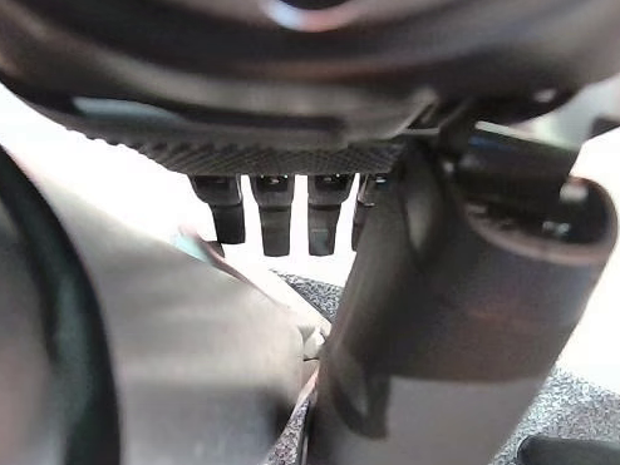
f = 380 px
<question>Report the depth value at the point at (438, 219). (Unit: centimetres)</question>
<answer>6 cm.</answer>
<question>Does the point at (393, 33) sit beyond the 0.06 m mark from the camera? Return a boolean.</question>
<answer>False</answer>
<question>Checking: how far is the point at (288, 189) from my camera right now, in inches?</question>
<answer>6 in.</answer>
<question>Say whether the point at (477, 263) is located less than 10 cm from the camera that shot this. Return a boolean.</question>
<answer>True</answer>
